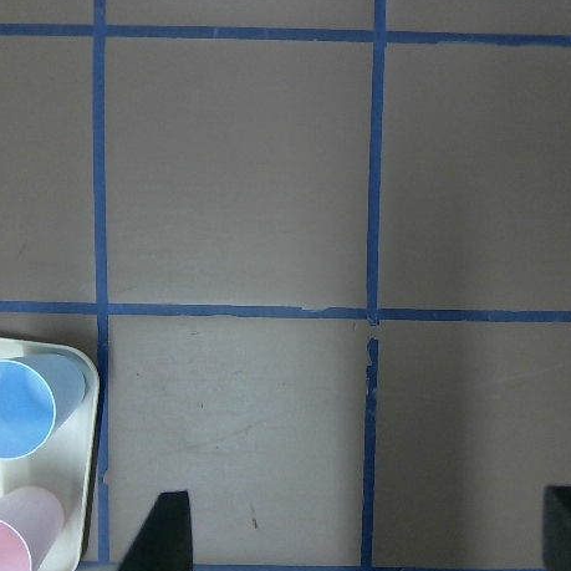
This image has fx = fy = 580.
Q: Exercise: find the lateral displacement from the fingertips to the cup @ x=13, y=402. [centimetres] Format: JSON Count right as positive.
A: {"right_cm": -27.2}
Q: How far in front of the end effector tip, along its axis, is the cup @ x=13, y=402? [centimetres] Format: JSON
A: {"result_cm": 31.5}
